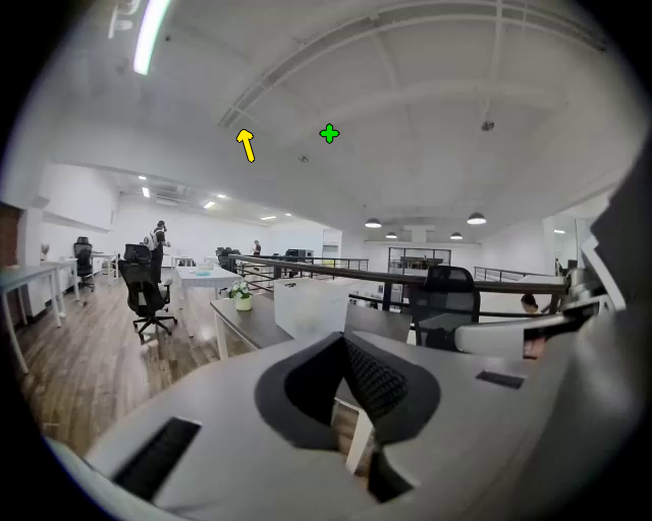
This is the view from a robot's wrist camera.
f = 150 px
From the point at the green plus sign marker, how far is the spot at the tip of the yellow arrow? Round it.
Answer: 1.7 m
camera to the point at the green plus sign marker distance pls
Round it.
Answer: 2.5 m
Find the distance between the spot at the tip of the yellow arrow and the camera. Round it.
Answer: 2.2 m
